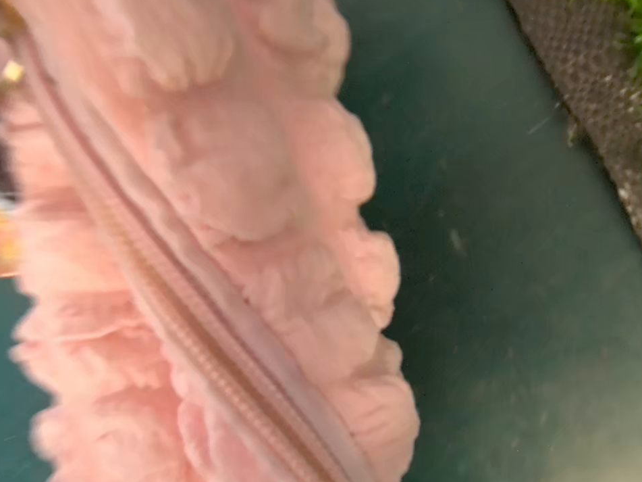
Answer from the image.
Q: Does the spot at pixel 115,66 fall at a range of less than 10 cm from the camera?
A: Yep.
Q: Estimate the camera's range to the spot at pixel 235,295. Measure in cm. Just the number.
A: 7.3
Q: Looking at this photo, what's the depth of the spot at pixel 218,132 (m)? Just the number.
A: 0.074
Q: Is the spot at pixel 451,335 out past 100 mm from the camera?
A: Yep.
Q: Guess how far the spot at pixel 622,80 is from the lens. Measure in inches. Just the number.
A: 4.1
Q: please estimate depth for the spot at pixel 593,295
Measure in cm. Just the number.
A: 10.8
